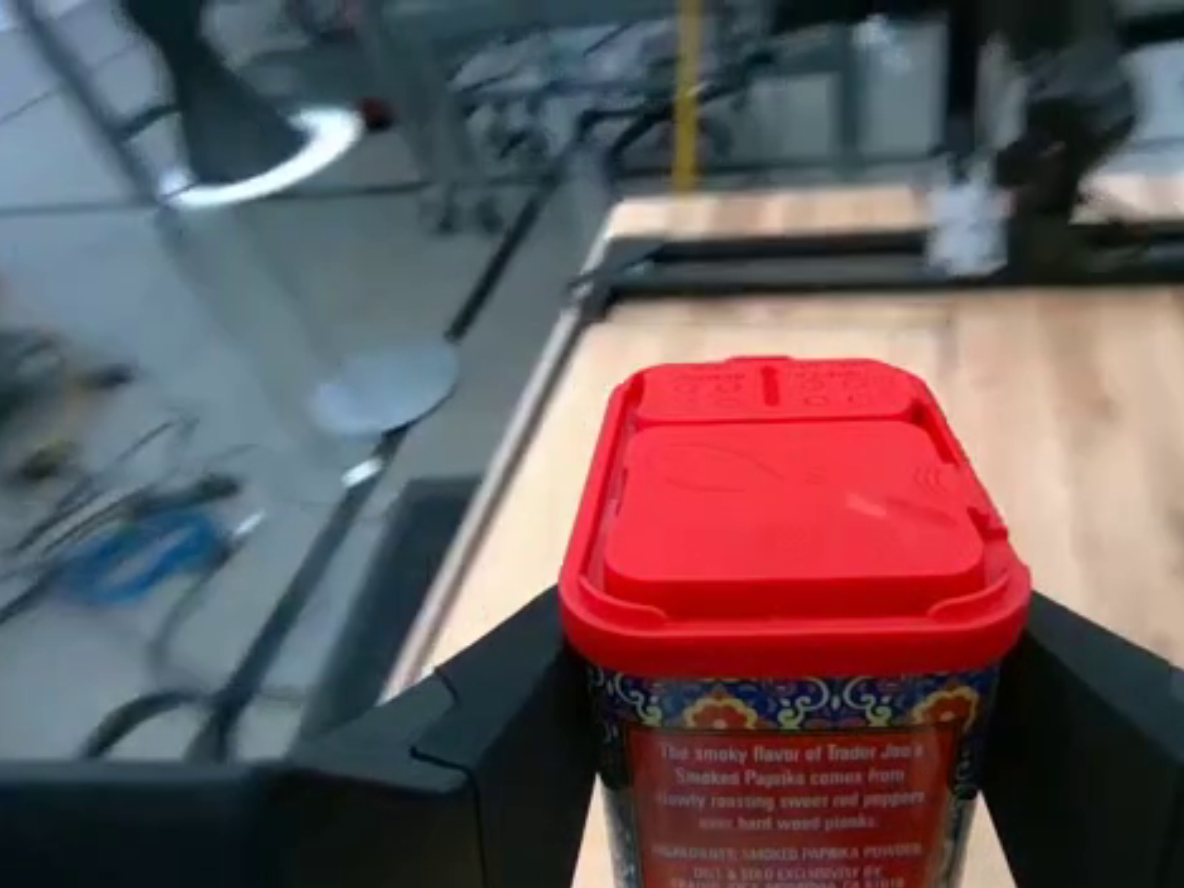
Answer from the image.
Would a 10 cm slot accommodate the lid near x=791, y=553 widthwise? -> yes
